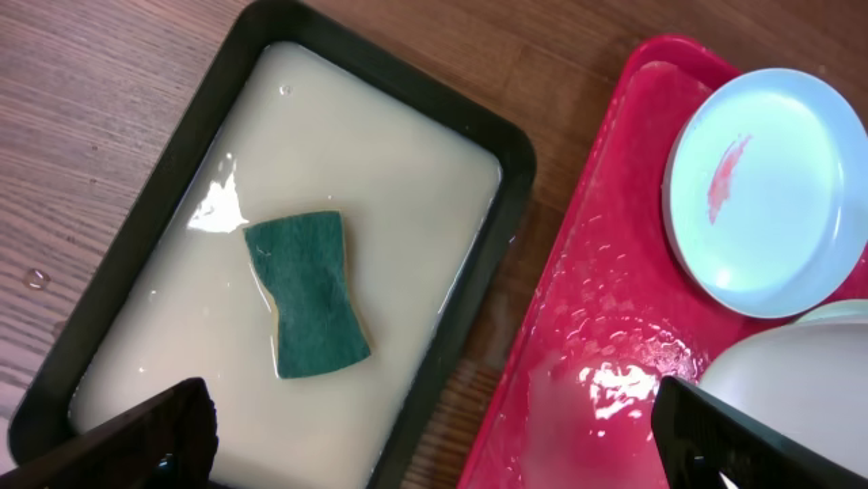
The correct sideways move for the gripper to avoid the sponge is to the right.
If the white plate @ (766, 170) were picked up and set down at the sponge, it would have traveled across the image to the left.
